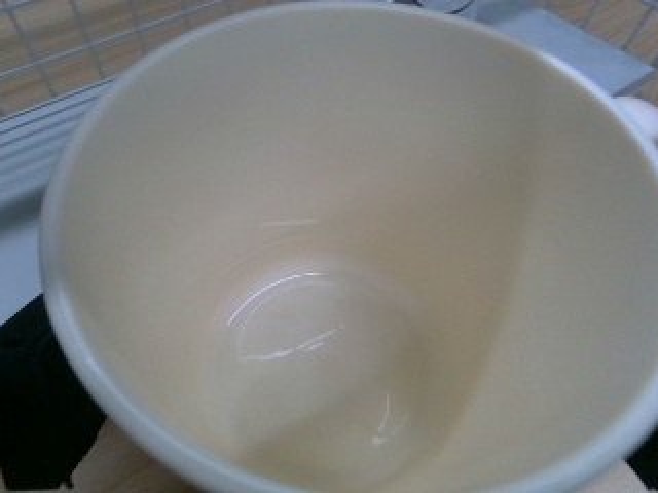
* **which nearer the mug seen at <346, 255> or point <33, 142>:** the mug seen at <346, 255>
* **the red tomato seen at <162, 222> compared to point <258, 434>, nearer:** no red tomato in this image
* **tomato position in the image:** not found
